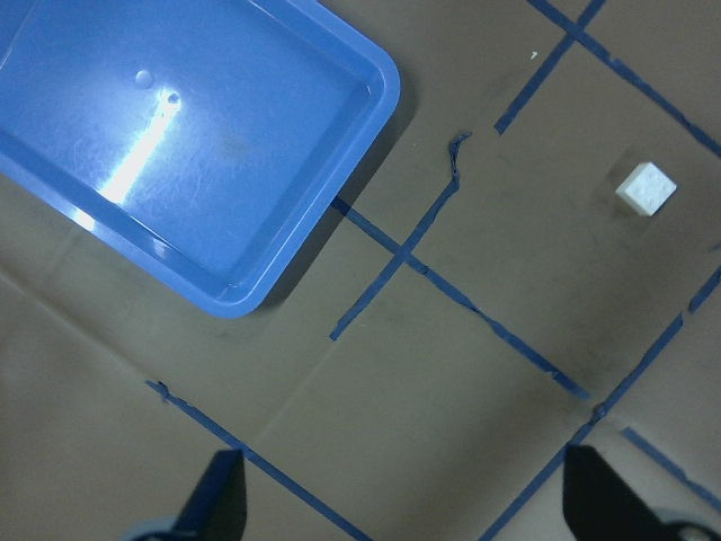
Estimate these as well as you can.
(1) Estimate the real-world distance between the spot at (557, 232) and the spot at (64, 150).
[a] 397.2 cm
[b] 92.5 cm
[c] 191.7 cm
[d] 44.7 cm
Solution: d
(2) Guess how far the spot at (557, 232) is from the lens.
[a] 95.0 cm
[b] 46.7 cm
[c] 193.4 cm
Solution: b
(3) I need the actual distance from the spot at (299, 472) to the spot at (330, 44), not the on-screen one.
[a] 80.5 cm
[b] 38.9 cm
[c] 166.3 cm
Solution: b
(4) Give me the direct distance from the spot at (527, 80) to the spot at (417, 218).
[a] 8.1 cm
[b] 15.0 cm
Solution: b
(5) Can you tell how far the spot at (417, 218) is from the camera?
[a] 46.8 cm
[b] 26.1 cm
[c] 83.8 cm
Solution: a
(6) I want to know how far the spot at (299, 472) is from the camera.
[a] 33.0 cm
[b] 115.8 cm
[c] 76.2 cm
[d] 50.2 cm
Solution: d
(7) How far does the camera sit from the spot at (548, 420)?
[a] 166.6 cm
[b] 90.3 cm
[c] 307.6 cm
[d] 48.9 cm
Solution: d
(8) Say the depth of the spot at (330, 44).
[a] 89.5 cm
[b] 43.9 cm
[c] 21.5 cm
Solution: b
